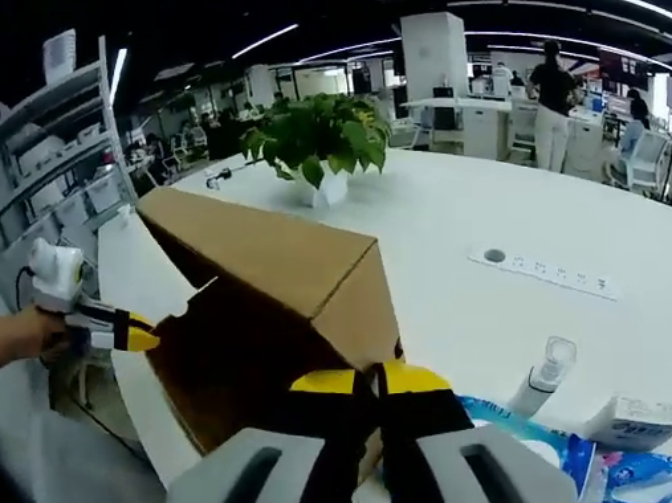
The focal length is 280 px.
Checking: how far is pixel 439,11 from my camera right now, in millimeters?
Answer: 3555 millimeters
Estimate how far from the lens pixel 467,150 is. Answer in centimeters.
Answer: 273.9 centimeters
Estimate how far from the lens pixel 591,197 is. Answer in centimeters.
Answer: 52.7 centimeters
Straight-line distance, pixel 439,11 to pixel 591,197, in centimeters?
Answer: 548.6 centimeters
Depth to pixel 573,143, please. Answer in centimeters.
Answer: 175.0 centimeters
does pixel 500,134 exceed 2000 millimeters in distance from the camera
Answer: yes
